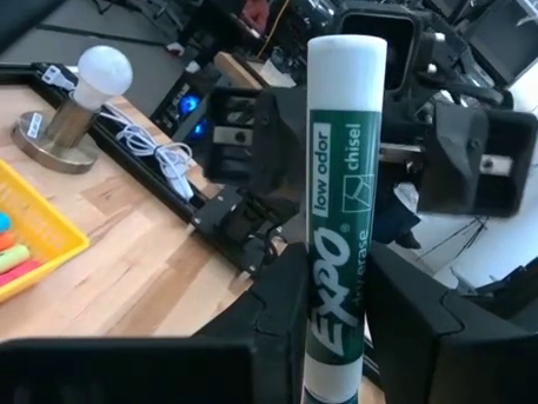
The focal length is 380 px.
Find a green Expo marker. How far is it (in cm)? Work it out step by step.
Pixel: (338, 216)
Edges: (304, 218), (372, 220)
Size in the image = sqrt((372 - 304)^2 + (220 - 218)^2) = 68 px
Actual size ≈ 1.6 cm
Depth = focal length * actual size / size in the image = 380 * 1.6 / 68 = 8.9 cm
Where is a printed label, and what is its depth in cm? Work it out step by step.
Pixel: (324, 316)
Edges: (340, 364), (345, 111)
Size in the image = sqrt((345 - 340)^2 + (364 - 111)^2) = 253 px
Actual size ≈ 6.3 cm
Depth = focal length * actual size / size in the image = 380 * 6.3 / 253 = 9.5 cm
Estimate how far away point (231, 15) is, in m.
3.696
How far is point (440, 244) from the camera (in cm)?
474.6
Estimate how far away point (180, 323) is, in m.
0.424
